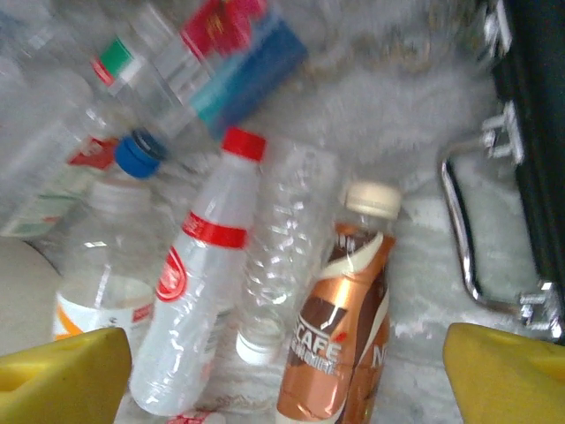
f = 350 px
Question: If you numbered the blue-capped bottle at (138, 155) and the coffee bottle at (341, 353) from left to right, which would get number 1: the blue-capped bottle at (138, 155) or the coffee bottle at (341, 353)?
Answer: the blue-capped bottle

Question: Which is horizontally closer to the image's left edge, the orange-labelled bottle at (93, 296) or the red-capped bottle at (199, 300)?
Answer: the orange-labelled bottle

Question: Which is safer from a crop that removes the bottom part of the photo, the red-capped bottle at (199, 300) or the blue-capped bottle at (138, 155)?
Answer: the blue-capped bottle

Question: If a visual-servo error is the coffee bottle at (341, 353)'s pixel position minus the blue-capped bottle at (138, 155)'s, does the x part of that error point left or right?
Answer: right

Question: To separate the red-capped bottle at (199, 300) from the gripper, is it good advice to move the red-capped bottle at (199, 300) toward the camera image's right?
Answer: no

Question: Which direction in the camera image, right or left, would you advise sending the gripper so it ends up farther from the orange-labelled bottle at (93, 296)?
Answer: right

